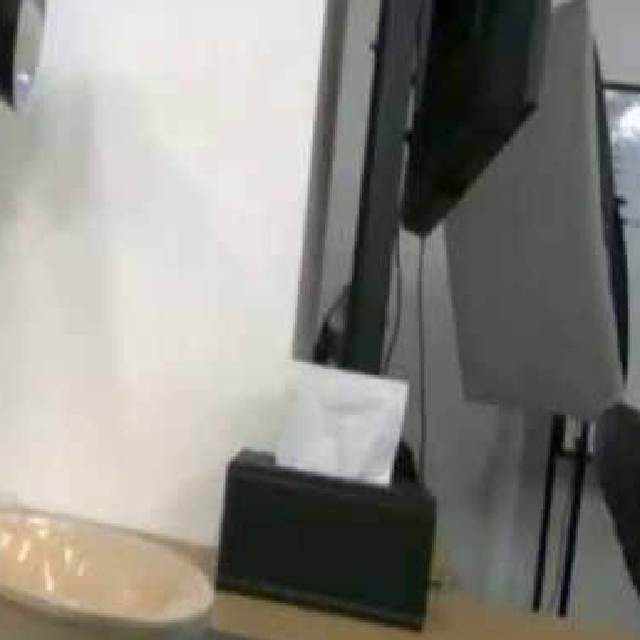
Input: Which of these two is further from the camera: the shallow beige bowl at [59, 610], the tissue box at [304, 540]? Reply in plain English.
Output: As for the shallow beige bowl at [59, 610] and the tissue box at [304, 540], the farther away is the tissue box.
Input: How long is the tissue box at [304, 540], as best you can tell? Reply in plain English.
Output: Physically, the tissue box at [304, 540] is about 0.197 m in length.
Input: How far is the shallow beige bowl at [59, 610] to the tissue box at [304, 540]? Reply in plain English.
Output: Measured in 3D, the distance from the shallow beige bowl at [59, 610] to the tissue box at [304, 540] is 0.381 m.
